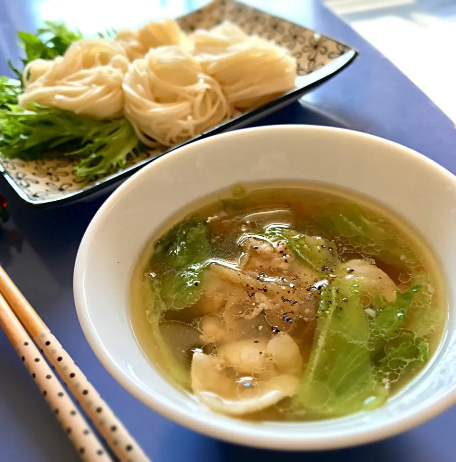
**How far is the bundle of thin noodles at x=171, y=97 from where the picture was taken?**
The bundle of thin noodles at x=171, y=97 sits about 36.4 centimetres away.

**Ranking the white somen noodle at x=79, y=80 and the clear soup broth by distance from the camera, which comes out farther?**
The more distant is the white somen noodle.

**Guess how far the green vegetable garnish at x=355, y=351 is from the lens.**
Roughly 23.5 centimetres from the viewpoint.

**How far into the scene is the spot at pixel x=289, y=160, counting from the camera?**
I'd say 27.8 centimetres.

